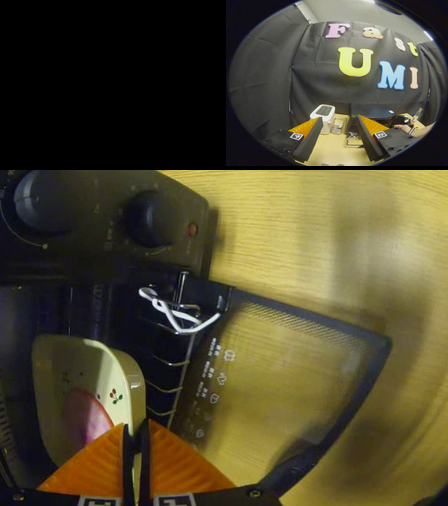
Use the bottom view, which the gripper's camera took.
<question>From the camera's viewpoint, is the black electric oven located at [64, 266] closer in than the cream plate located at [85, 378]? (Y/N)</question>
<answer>Y</answer>
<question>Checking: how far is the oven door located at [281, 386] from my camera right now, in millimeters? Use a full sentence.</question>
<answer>From where the picture was taken, the oven door located at [281, 386] is about 195 mm away.</answer>
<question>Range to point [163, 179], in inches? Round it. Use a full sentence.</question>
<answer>Point [163, 179] has a depth from the camera of 5 in.</answer>
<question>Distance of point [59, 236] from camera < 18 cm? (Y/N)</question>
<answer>Y</answer>
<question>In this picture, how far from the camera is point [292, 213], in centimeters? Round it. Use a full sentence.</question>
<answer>Point [292, 213] sits 17 cm from the camera.</answer>
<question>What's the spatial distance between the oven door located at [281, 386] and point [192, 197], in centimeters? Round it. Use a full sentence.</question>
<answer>The vector from the oven door located at [281, 386] to point [192, 197] has a length of 17 cm.</answer>
